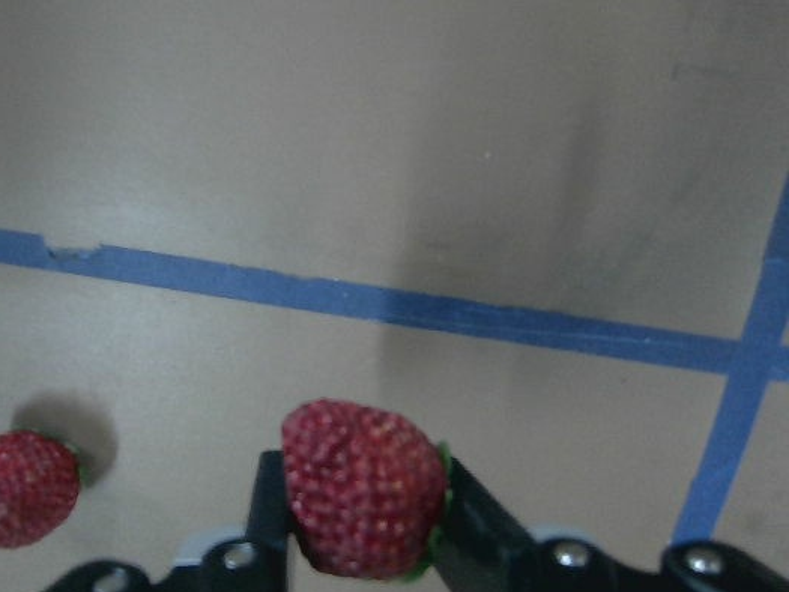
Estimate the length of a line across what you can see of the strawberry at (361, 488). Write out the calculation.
Physical size ≈ 3.1 cm
Edges: (287, 488), (447, 488)
Apparent size = 447 − 287 = 160 px
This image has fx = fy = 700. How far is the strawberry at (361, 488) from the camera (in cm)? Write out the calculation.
Distance from the camera = focal length × physical size ÷ apparent size = 700 × 3.1 ÷ 160 = 13.6 cm
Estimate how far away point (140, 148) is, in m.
0.180
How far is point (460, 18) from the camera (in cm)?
16.4
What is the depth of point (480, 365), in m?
0.187
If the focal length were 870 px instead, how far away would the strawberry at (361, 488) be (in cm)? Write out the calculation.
Distance from the camera = focal length × physical size ÷ apparent size = 870 × 3.1 ÷ 160 = 16.9 cm
